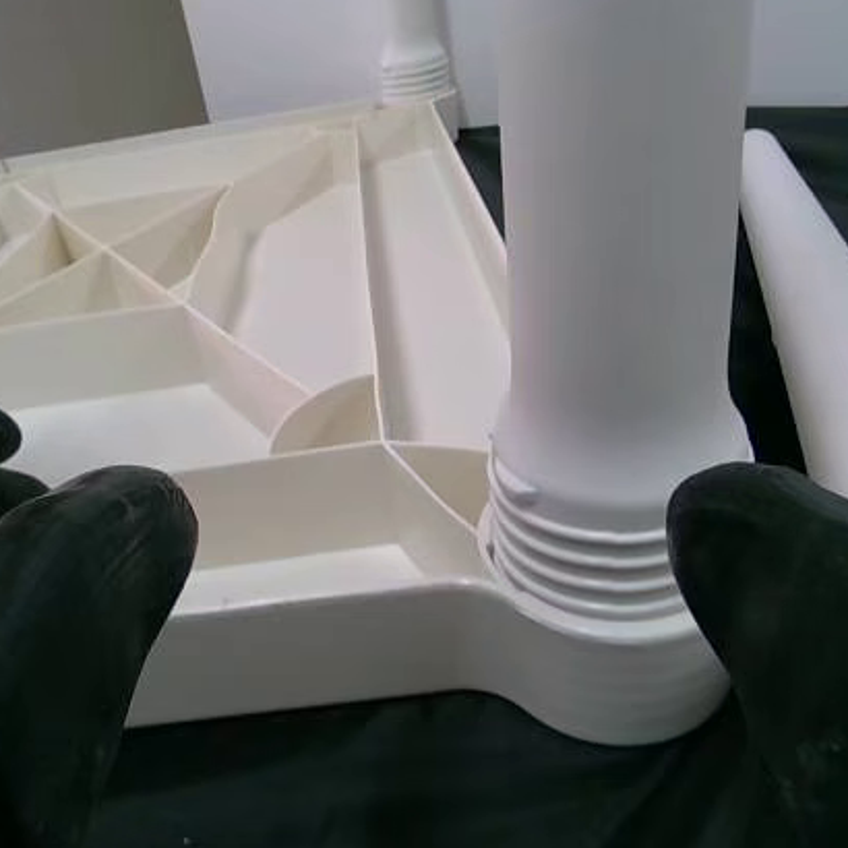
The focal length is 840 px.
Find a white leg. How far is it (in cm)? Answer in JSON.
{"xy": [625, 36], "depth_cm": 10.6}
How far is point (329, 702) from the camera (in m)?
0.17
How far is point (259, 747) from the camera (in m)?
0.17
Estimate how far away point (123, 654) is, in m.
0.08
